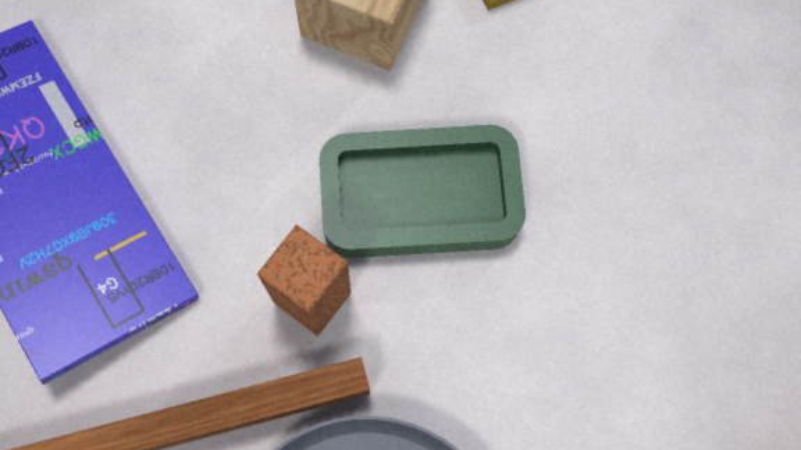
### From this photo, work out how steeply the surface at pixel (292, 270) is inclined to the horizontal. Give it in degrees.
0°

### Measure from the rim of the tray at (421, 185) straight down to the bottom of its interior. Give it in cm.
0.8 cm

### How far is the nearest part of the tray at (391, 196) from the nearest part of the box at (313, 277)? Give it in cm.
1.0 cm

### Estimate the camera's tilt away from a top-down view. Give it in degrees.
15°

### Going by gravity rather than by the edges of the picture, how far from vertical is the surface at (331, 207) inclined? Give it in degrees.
90°

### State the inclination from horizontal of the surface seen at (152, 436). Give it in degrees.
0°

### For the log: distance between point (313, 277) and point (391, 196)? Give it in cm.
7.7 cm

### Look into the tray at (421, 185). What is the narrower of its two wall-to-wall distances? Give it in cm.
3.6 cm

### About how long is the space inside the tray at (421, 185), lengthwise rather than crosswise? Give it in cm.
6.9 cm

